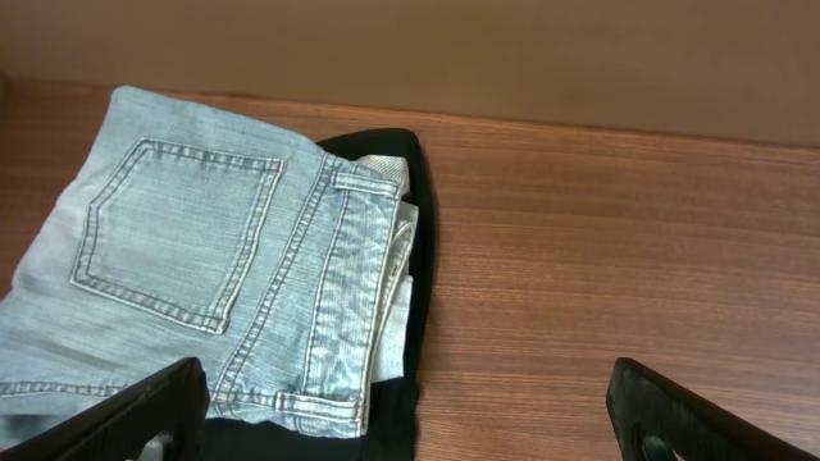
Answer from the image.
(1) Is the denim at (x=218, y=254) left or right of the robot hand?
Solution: left
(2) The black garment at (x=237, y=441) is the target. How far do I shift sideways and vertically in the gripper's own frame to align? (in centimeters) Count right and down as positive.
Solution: [-11.4, 17.3]
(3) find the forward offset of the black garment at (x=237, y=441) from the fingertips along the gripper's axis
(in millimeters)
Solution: 113
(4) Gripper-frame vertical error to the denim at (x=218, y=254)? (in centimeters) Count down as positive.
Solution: 6.5
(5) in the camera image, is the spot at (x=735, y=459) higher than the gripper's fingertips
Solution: no
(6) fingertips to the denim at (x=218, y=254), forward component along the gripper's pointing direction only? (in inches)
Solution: 6.8
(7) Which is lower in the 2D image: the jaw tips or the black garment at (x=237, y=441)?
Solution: the black garment at (x=237, y=441)
